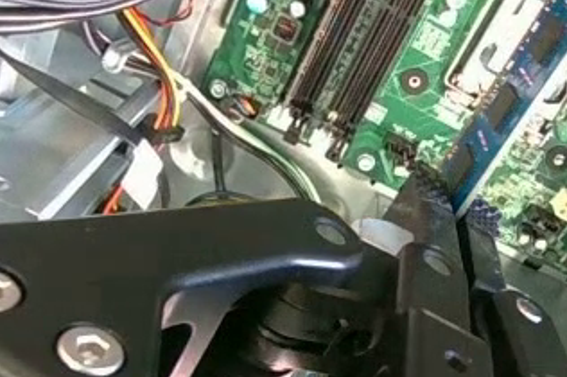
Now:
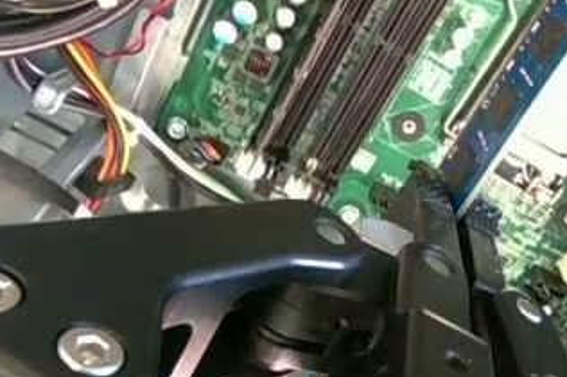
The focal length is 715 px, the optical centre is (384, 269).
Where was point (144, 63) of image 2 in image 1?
[191, 32]
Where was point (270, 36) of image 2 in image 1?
[294, 4]
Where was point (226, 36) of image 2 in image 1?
[258, 7]
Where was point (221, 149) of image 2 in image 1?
[255, 105]
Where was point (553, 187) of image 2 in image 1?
[542, 131]
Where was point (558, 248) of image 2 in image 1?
[551, 188]
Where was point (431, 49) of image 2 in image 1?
[430, 12]
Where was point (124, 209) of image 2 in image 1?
[174, 164]
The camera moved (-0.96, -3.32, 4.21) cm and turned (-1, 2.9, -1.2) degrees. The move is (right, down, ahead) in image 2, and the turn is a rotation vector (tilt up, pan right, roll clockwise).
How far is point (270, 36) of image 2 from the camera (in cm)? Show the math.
Same point in image 1: (294, 4)
Lens distortion: small
Corrected for the turn = (294, 4) rotated by (1, -2.9, 1.2) degrees = (262, -15)
Shift in y = -15 - 36 = -51 px
Pixels from centre = -15 - 269 = -284 px
Depth = (focal length × move down - pixels from centre × move ahead) / shift = (715 × (-3.32) - (-284) × 4.21) / (-51) = (-2373.8 - (-1195.64)) / (-51) = -1178.16 / (-51) = 23.1 cm
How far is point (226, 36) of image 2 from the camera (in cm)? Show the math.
Same point in image 1: (258, 7)
Lens distortion: small
Corrected for the turn = (258, 7) rotated by (1, -2.9, 1.2) degrees = (225, -13)
Shift in y = -13 - 36 = -49 px
Pixels from centre = -13 - 269 = -282 px
Depth = (focal length × move down - pixels from centre × move ahead) / shift = (715 × (-3.32) - (-282) × 4.21) / (-49) = (-2373.8 - (-1187.22)) / (-49) = -1186.58 / (-49) = 24.2 cm
